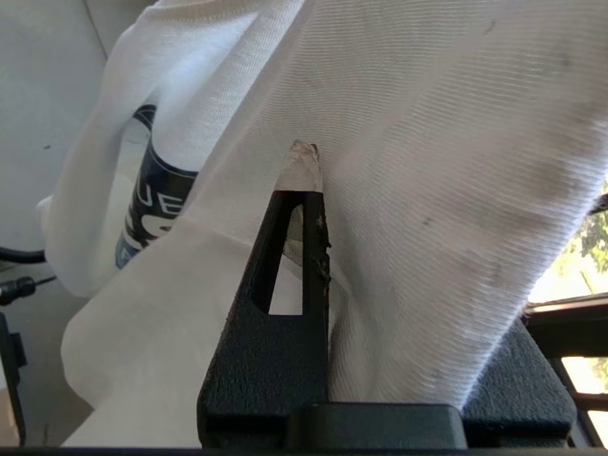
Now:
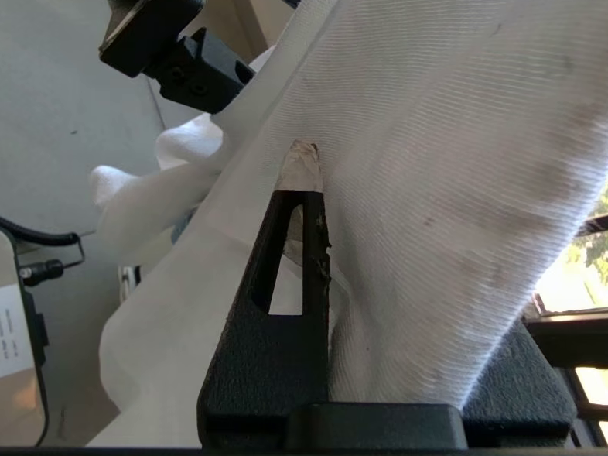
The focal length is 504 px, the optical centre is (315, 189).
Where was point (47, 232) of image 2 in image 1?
[22, 250]
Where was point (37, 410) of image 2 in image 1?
[13, 429]
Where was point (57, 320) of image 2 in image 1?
[35, 340]
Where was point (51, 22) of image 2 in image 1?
[22, 36]
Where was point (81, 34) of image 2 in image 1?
[53, 46]
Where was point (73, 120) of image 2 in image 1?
[48, 134]
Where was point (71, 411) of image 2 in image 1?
[57, 433]
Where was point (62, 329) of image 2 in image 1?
[44, 349]
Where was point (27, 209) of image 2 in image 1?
[3, 227]
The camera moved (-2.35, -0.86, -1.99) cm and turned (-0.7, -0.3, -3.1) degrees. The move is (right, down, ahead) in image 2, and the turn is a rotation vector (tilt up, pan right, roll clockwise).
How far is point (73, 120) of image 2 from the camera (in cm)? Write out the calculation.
In image 1: (48, 134)
Lens distortion: small
Corrected for the turn = (48, 134) rotated by (0.7, 0.3, 3.1) degrees = (54, 114)
Disparity in x = 54 - 73 = -19 px
Pixels from centre = 54 - 315 = -261 px
Depth = (focal length × move right - pixels from centre × move ahead) / disparity = (504 × (-2.35) - (-261) × (-1.99)) / (-19) = (-1184.4 - 519.39) / (-19) = -1703.79 / (-19) = 89.7 cm
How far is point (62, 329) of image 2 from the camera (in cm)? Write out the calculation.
In image 1: (44, 349)
Lens distortion: small
Corrected for the turn = (44, 349) rotated by (0.7, 0.3, 3.1) degrees = (40, 327)
Disparity in x = 40 - 62 = -22 px
Pixels from centre = 40 - 315 = -275 px
Depth = (focal length × move right - pixels from centre × move ahead) / disparity = (504 × (-2.35) - (-275) × (-1.99)) / (-22) = (-1184.4 - 547.25) / (-22) = -1731.65 / (-22) = 78.7 cm
